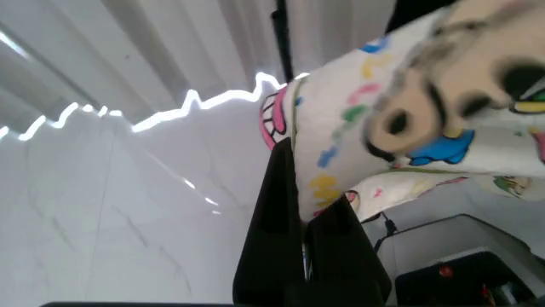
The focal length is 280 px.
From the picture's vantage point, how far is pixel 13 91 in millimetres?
1159

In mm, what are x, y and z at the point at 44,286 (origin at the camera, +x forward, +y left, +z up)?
(1076, 895, -522)

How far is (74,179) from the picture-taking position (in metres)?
1.259

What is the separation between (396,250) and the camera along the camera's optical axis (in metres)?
0.728

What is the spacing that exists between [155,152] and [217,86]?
1.370 feet

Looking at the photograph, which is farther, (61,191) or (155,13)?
(61,191)

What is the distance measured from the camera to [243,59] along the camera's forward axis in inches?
45.76

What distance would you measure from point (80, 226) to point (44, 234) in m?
0.166

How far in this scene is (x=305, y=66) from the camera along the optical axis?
1.226m

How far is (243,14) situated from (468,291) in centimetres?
109.4

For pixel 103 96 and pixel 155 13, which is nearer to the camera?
pixel 155 13

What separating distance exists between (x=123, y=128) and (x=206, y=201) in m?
0.578

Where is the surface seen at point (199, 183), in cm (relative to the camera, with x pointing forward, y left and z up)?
(117.1, 29.9, -12.4)

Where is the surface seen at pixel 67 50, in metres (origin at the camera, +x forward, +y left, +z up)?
(1.026, 0.766, 0.394)

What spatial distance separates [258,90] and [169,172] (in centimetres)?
54.9

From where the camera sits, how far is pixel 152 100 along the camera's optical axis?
132.2 centimetres

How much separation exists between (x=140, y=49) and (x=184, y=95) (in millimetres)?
306

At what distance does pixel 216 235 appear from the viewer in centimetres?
107.5

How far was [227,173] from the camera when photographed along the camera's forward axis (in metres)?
1.169

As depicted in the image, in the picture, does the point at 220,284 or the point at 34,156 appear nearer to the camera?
the point at 220,284

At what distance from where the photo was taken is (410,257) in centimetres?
71.7
